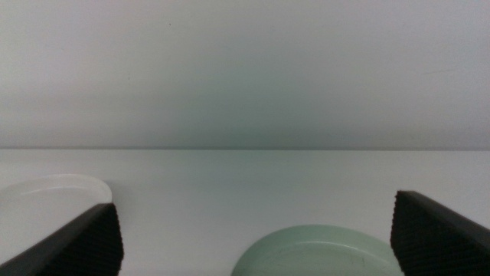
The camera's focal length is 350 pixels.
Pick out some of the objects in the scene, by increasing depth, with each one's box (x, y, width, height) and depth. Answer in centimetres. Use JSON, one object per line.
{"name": "green plate", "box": [232, 225, 171, 51], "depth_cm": 39.6}
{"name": "white plate", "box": [0, 174, 112, 90], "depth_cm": 44.7}

